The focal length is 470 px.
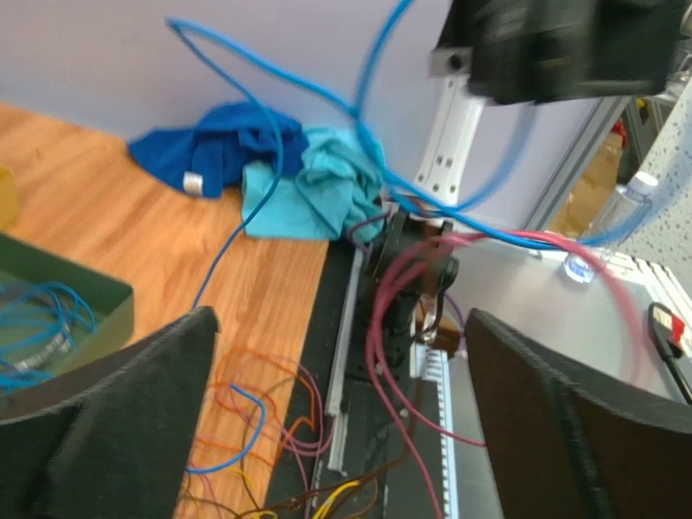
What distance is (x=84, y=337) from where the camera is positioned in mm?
447

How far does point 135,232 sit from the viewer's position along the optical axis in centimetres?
58.0

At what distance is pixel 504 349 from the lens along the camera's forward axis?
11.5 centimetres

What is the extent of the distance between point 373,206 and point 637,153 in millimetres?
2604

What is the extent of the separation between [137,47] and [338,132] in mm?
336

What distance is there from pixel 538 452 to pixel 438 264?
14.49 inches

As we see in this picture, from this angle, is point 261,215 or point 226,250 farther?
point 261,215

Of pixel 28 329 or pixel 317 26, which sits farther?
pixel 317 26

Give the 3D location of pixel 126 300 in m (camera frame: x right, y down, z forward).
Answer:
(-0.199, 0.038, 0.419)

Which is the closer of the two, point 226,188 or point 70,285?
point 70,285

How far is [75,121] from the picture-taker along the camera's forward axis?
0.793 meters

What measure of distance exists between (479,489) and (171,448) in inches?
15.64

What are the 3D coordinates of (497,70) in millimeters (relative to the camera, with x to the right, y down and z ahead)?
(47, -58, 145)

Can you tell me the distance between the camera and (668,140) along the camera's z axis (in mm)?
1981

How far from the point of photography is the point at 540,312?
66.6cm

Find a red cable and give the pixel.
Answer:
(372, 343)

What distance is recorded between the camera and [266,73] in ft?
2.327

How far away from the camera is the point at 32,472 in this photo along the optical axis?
62mm
